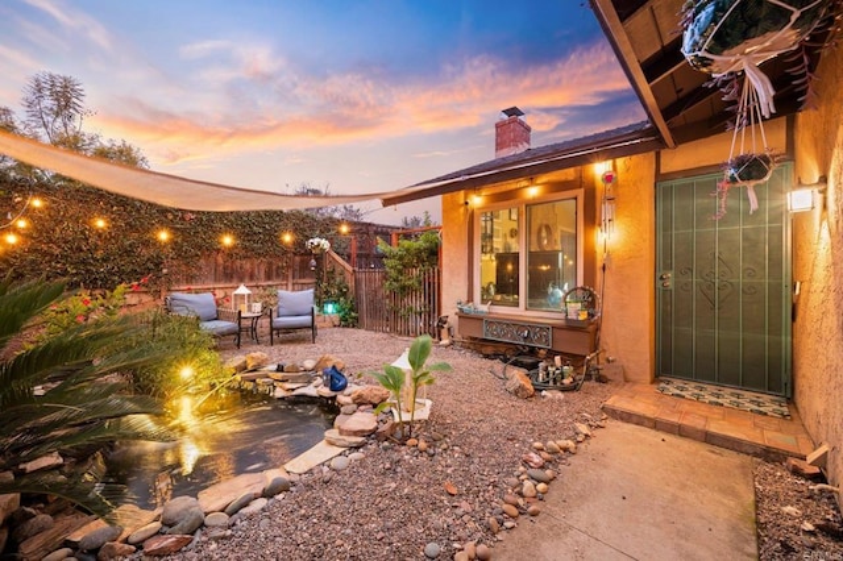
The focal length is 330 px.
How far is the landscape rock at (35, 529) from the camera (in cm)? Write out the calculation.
Edge pixels: (12, 538), (53, 518)
Actual size: about 22.0 cm
Size in pixels = sqrt((53 - 12)^2 + (538 - 518)^2) = 46 px
Distance from the camera = focal length * actual size / size in pixels = 330 * 22.0 / 46 = 157.8 cm
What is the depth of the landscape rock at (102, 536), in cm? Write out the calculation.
Edge pixels: (79, 549), (120, 527)
Actual size: about 21.4 cm
Size in pixels = sqrt((120 - 79)^2 + (549 - 527)^2) = 47 px
Distance from the camera = focal length * actual size / size in pixels = 330 * 21.4 / 47 = 150.3 cm
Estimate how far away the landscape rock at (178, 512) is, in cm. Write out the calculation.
Edge pixels: (161, 522), (195, 498)
Actual size: about 21.4 cm
Size in pixels = sqrt((195 - 161)^2 + (522 - 498)^2) = 42 px
Distance from the camera = focal length * actual size / size in pixels = 330 * 21.4 / 42 = 168.1 cm
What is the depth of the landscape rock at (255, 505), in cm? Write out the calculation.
Edge pixels: (241, 516), (265, 498)
Actual size: about 16.1 cm
Size in pixels = sqrt((265 - 241)^2 + (516 - 498)^2) = 30 px
Distance from the camera = focal length * actual size / size in pixels = 330 * 16.1 / 30 = 177.1 cm
